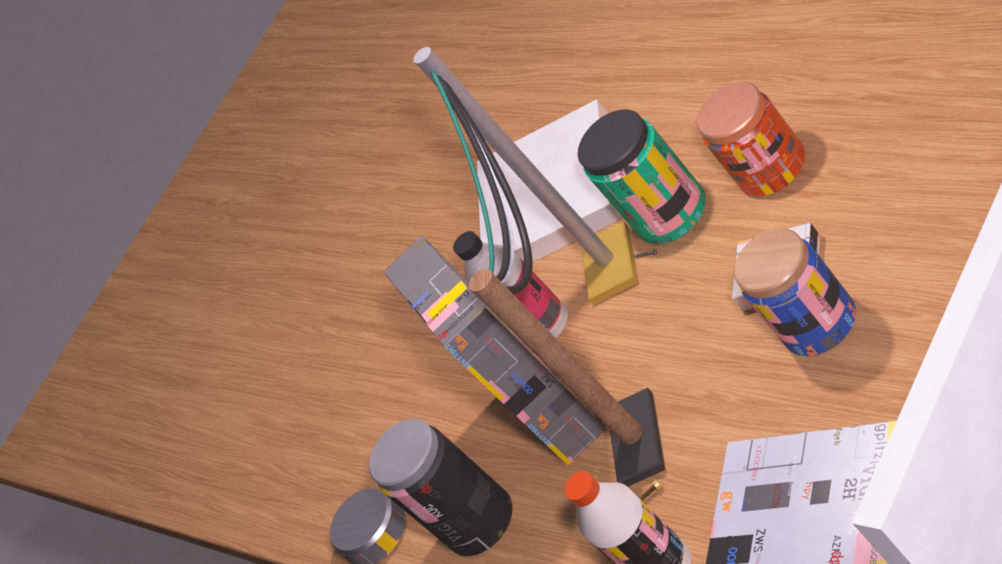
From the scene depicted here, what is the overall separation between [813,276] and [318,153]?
991mm

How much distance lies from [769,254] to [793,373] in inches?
5.24

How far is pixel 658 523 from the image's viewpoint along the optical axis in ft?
5.732

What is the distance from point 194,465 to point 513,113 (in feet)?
1.974

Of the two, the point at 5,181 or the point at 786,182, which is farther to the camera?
the point at 5,181

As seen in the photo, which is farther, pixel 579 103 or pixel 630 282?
pixel 579 103

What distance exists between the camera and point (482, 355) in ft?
6.013

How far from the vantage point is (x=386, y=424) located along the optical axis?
2158mm

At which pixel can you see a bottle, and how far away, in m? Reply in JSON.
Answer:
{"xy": [623, 524], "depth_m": 1.706}

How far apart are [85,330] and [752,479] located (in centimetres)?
121.6

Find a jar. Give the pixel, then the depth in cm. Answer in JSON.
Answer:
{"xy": [750, 139], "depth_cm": 195.2}

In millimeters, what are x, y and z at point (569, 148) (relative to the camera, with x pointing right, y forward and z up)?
(82, 2215, 160)

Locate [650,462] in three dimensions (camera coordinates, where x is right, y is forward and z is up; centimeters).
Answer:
(15.1, 186.5, -18.2)

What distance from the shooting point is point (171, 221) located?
2.700 metres

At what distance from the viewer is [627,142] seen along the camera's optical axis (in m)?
1.977

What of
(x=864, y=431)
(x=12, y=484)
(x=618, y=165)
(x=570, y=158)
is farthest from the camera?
(x=12, y=484)

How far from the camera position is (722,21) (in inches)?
88.20

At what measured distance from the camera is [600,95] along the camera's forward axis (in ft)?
7.516

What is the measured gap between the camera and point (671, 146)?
7.082 ft
